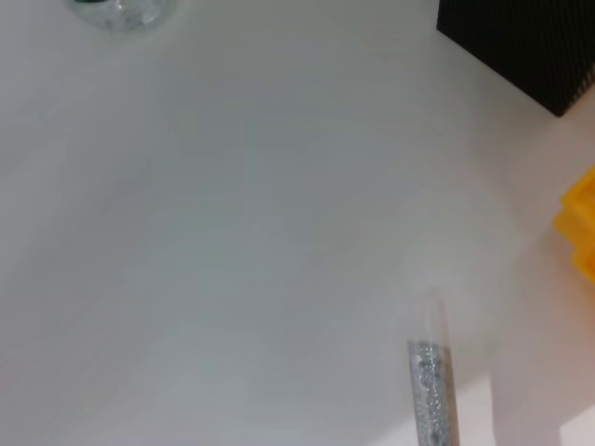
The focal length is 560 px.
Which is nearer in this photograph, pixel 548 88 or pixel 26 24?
pixel 548 88

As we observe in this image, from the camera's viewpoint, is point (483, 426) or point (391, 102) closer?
point (483, 426)

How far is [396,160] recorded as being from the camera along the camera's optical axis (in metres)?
0.247

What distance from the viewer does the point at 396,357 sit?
0.222 meters

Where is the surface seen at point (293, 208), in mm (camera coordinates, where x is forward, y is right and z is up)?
(246, -5, 7)

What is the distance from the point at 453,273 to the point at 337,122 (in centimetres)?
8.5

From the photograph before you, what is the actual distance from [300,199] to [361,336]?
0.065 m

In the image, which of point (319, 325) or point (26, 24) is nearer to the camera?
point (319, 325)

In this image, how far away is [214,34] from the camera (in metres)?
0.280

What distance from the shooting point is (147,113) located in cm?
27.1

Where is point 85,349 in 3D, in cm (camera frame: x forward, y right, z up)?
(24.0, -9.2, -5.3)

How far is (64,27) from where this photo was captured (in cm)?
29.3

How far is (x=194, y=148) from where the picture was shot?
10.32 inches

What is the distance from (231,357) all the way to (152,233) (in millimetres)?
67

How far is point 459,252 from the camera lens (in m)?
0.231

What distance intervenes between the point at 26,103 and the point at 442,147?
202 millimetres

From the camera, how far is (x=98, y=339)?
241 mm

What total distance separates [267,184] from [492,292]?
0.345 feet

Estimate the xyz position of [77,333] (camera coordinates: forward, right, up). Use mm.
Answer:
(243, -97, -47)

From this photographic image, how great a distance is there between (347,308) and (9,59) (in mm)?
215

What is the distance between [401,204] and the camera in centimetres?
24.0
